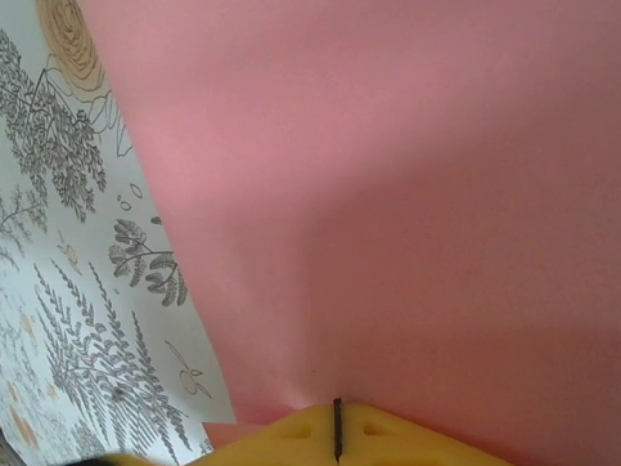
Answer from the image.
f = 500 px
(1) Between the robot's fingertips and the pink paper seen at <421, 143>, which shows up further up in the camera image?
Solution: the pink paper seen at <421, 143>
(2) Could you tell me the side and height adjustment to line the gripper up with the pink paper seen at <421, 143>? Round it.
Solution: right: 1 cm, then up: 5 cm
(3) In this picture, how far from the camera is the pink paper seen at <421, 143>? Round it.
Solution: 7 cm
